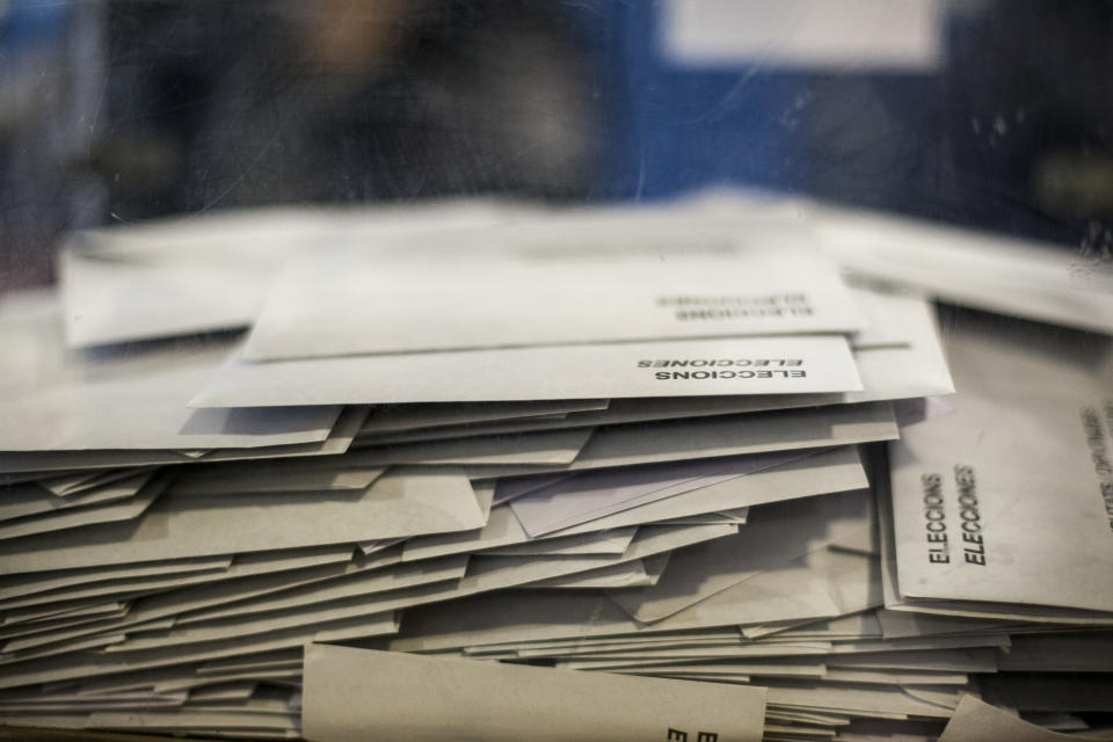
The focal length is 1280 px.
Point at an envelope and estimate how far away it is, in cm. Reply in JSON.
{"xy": [542, 371], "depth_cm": 31.2}
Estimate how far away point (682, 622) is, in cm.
31.6
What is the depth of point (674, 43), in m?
0.362
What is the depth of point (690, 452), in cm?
31.2
